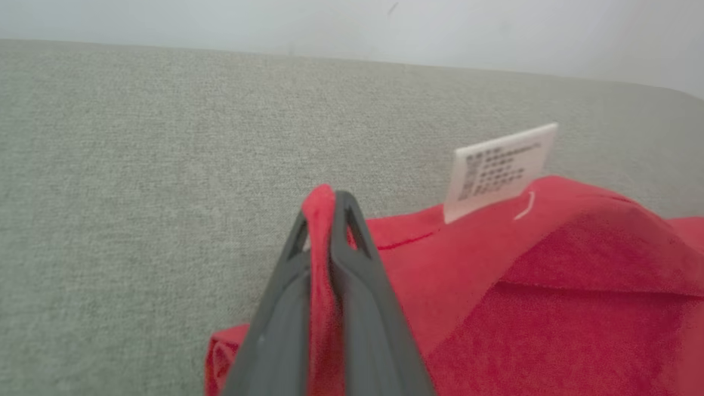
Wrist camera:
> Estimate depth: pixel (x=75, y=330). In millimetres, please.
roughly 113 millimetres
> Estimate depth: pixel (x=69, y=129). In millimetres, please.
roughly 173 millimetres
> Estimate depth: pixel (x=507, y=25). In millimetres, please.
roughly 523 millimetres
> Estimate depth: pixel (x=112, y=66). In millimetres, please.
roughly 226 millimetres
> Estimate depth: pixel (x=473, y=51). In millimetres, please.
roughly 536 millimetres
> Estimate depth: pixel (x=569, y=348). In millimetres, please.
roughly 154 millimetres
